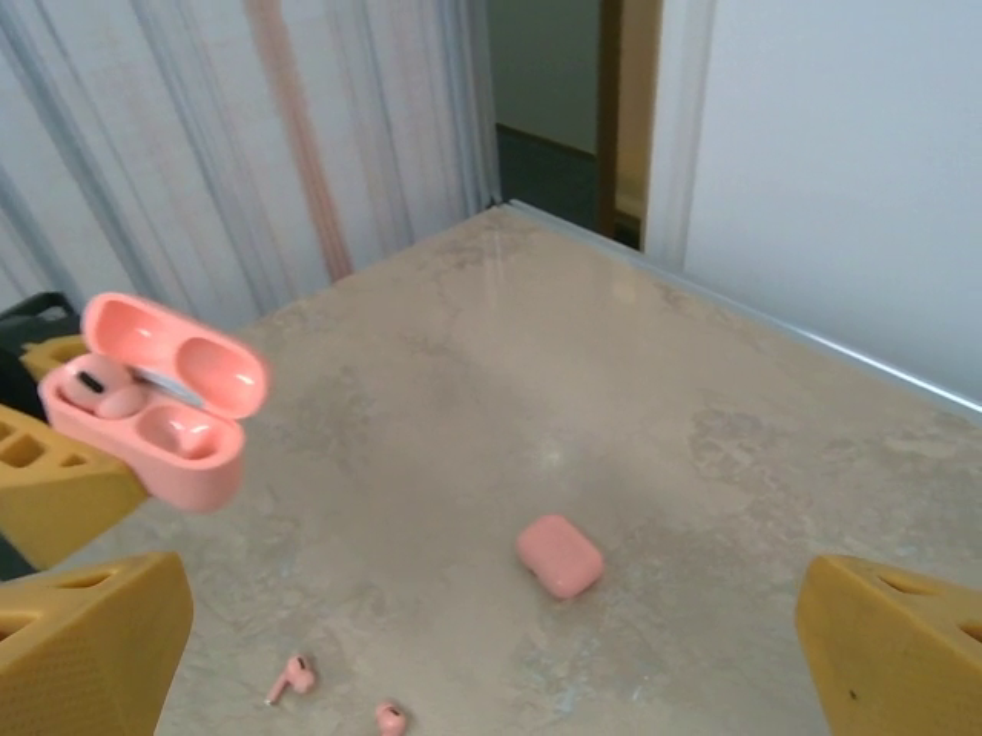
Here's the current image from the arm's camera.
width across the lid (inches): 0.8
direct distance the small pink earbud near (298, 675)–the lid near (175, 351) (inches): 11.4
